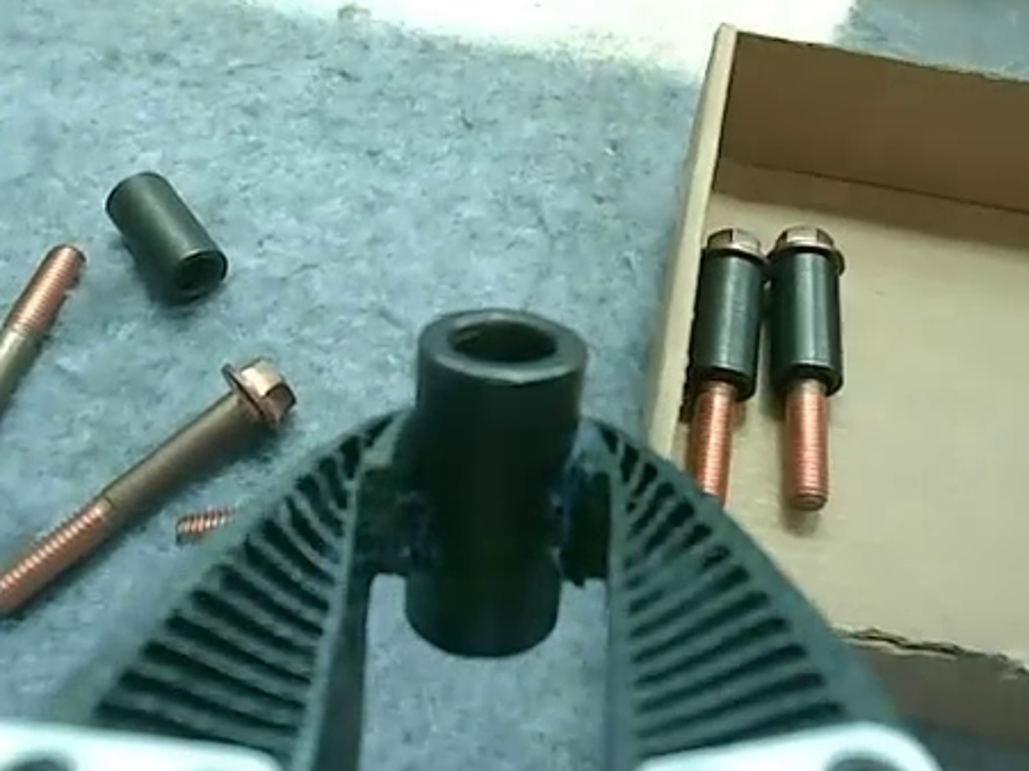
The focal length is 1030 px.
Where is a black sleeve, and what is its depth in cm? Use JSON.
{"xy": [503, 382], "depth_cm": 10.6}
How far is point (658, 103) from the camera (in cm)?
32.7
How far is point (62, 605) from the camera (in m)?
0.22
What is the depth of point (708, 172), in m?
0.24
